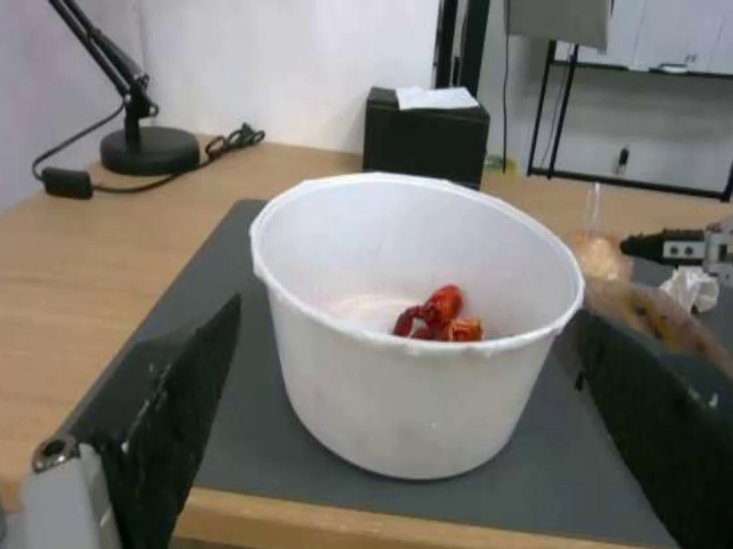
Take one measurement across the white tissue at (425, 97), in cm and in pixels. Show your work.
Real size ≈ 12.8 cm
Endpoints: (397, 98), (473, 97)
Size in pixels = √((473 − 397)² + (98 − 97)²) = 76 px
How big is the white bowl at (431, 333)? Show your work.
Real size ≈ 19.9 cm
Endpoints: (250, 237), (531, 387)
Size in pixels = √((531 − 250)² + (387 − 237)²) = 319 px
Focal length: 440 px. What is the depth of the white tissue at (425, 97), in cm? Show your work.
Distance from the camera = focal length × real size ÷ size in pixels = 440 × 12.8 ÷ 76 = 74.1 cm
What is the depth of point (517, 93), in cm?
288.0
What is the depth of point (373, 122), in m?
0.694
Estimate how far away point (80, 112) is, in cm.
84.9
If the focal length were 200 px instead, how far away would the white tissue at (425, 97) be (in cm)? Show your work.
Distance from the camera = focal length × real size ÷ size in pixels = 200 × 12.8 ÷ 76 = 33.7 cm
